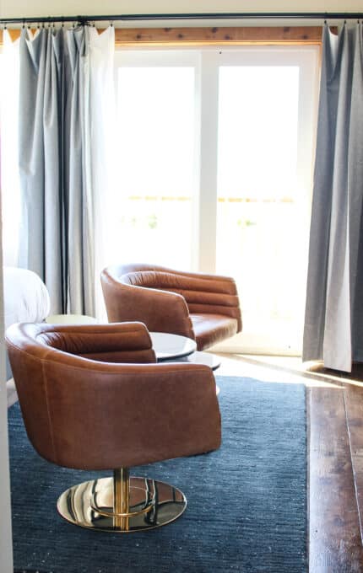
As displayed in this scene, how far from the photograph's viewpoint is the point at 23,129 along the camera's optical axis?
15.5 ft

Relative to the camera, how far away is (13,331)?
7.82ft

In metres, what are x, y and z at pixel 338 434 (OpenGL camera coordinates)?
(0.79, -0.74, -3.45)

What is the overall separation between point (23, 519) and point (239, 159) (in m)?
3.06

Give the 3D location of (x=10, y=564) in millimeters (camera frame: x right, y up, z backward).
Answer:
(-279, -454, -1121)

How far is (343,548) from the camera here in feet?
7.79

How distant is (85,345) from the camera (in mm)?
2539

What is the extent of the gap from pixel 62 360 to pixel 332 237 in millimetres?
2720

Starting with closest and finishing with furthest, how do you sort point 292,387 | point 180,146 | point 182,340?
point 182,340 → point 292,387 → point 180,146

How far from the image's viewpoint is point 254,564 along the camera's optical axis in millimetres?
2238

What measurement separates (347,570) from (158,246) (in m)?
3.28

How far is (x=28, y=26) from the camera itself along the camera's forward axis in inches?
184

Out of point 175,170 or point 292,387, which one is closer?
point 292,387

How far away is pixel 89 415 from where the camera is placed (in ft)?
7.04

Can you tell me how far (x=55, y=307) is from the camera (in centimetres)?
479

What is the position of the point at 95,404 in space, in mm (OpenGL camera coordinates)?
(-267, -370, -2141)

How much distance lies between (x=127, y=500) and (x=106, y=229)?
2565mm

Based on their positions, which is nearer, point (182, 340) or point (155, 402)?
point (155, 402)

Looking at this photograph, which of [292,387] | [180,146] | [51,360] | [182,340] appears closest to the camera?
[51,360]

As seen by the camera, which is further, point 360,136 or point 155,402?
point 360,136

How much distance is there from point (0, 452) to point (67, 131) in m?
3.88

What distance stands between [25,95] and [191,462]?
2858 mm

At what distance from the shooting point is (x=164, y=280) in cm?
425
